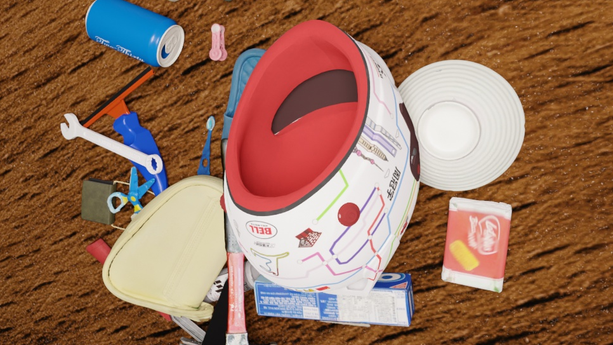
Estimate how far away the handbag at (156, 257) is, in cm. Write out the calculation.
Edge pixels: (196, 175), (196, 321)
Actual size ~ 22.4 cm
Apparent size = 321 - 175 = 146 px
Focal length ~ 580 px
Depth = focal length * actual size / apparent size = 580 * 22.4 / 146 = 89.0 cm
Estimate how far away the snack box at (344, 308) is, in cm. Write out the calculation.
Edge pixels: (255, 299), (413, 299)
Actual size ~ 22.9 cm
Apparent size = 413 - 255 = 158 px
Depth = focal length * actual size / apparent size = 580 * 22.9 / 158 = 84.1 cm
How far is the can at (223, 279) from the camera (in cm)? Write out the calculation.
Edge pixels: (207, 293), (259, 275)
Actual size ~ 8.7 cm
Apparent size = sqrt((259 - 207)**2 + (293 - 275)**2) = 55 px
Depth = focal length * actual size / apparent size = 580 * 8.7 / 55 = 91.7 cm
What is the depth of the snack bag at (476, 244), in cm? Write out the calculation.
Edge pixels: (481, 200), (471, 286)
Actual size ~ 11.5 cm
Apparent size = sqrt((481 - 471)**2 + (286 - 200)**2) = 87 px
Depth = focal length * actual size / apparent size = 580 * 11.5 / 87 = 76.7 cm
